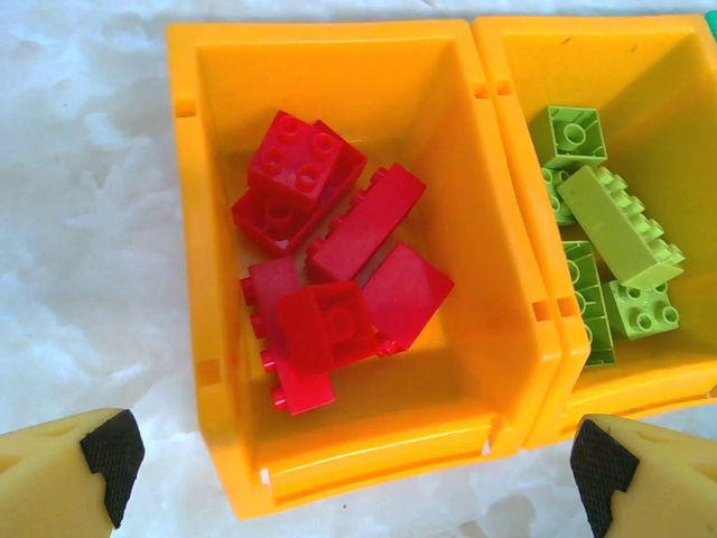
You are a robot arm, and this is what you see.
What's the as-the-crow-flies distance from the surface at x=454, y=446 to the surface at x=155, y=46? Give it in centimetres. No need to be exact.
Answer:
25
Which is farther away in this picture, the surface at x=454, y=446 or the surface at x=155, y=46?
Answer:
surface at x=155, y=46
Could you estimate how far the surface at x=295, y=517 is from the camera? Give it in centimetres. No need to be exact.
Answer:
20
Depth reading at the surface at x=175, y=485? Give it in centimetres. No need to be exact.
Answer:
19
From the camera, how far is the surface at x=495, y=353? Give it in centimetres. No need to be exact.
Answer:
18
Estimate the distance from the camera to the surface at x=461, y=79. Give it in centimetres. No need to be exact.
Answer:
18
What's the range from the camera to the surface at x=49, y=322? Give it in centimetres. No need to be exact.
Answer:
20
